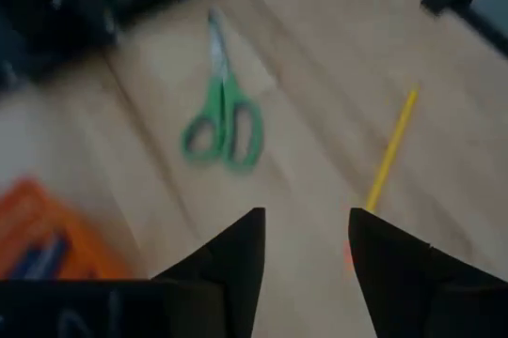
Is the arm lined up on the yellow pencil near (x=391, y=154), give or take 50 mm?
no
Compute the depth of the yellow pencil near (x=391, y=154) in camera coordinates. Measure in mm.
262
